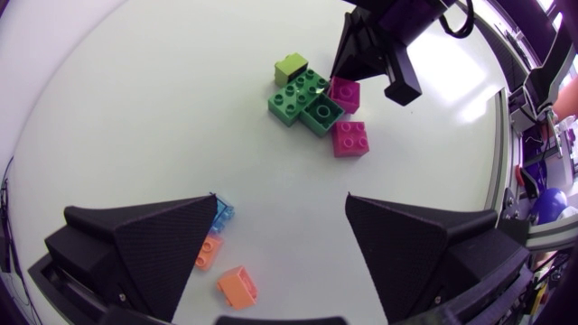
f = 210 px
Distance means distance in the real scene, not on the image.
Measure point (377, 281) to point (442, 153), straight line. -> ~0.226m
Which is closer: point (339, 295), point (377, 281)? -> Point (377, 281), I think.
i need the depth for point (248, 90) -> 0.224m, roughly.
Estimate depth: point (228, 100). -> The depth is 0.219m.
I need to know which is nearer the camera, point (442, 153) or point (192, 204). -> Going with point (192, 204).
